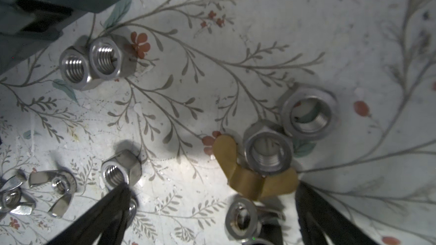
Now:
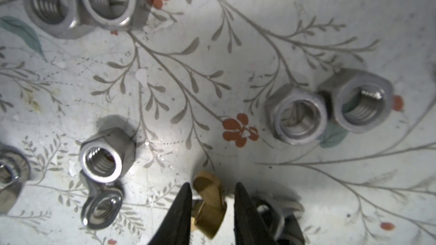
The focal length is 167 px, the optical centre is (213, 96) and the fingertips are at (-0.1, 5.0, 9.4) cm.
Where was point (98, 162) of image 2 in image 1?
[114, 176]
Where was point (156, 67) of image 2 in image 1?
[146, 101]
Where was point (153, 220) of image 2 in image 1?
[162, 226]
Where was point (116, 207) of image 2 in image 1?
[132, 214]
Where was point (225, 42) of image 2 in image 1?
[192, 75]
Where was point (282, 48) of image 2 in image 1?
[237, 73]
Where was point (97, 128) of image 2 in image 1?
[114, 150]
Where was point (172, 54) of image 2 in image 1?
[156, 90]
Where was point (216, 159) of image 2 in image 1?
[202, 171]
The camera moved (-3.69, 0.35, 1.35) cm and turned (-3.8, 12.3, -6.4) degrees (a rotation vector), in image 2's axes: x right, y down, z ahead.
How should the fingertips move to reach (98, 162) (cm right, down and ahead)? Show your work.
Match in image 1: (114, 176)
Lens distortion: small
Without the rotation = (114, 176) rotated by (3.8, -12.3, 6.4) degrees = (52, 160)
Disparity in x = 52 − 98 = -46 px
Pixels from centre = 52 − 213 = -161 px
Depth = (focal length × move right − pixels from centre × move ahead) ÷ disparity = (167 × (-3.69) − (-161) × 1.35) ÷ (-46) = (-616.23 − (-217.35)) ÷ (-46) = -398.88 ÷ (-46) = 8.7 cm
Right of the camera ≈ -6.0 cm
Down from the camera ≈ 3.2 cm
From the fingertips = (right, down, depth) − fingertips = (-6.0, 3.2, 8.7) − (-0.1, 5.0, 9.4) = (-5.9, -1.8, -0.7) cm
If I closed now, would that point be between the fingertips? no
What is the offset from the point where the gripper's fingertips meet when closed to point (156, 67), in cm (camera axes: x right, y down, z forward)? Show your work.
Match in image 1: (146, 101)
Lens distortion: small
Without the rotation = (146, 101) rotated by (3.8, -12.3, 6.4) degrees = (100, 79)
Disparity in x = 100 − 156 = -56 px
Pixels from centre = 100 − 213 = -113 px
Depth = (focal length × move right − pixels from centre × move ahead) ÷ disparity = (167 × (-3.69) − (-113) × 1.35) ÷ (-56) = (-616.23 − (-152.55)) ÷ (-56) = -463.68 ÷ (-56) = 8.3 cm
Right of the camera = (x − centre x) × depth ÷ focal length = (156 − 213) × 8.3 ÷ 167 = -2.8 cm
Down from the camera = (y − centre y) × depth ÷ focal length = (67 − 96) × 8.3 ÷ 167 = -1.4 cm
From the fingertips = (right, down, depth) − fingertips = (-2.8, -1.4, 8.3) − (-0.1, 5.0, 9.4) = (-2.7, -6.4, -1.1) cm
If I closed now, would that point be between the fingertips? no
